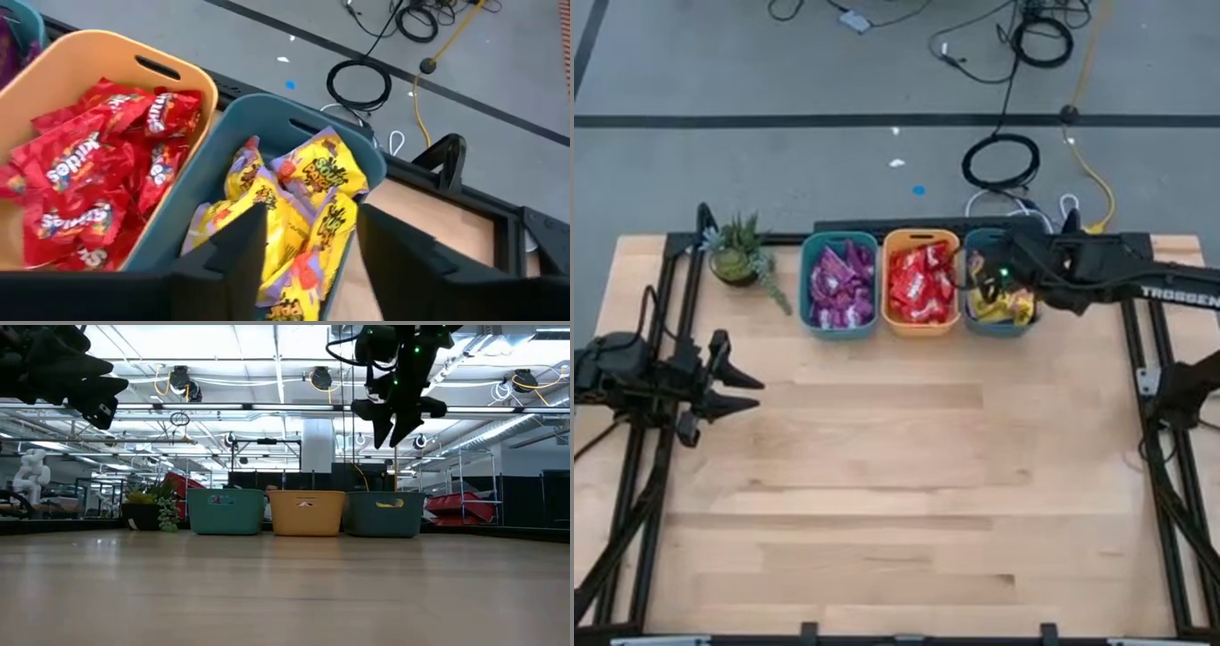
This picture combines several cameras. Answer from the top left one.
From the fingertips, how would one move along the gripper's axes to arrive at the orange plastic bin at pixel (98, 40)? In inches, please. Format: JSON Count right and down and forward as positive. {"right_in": -7.0, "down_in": -2.7, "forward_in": 7.1}
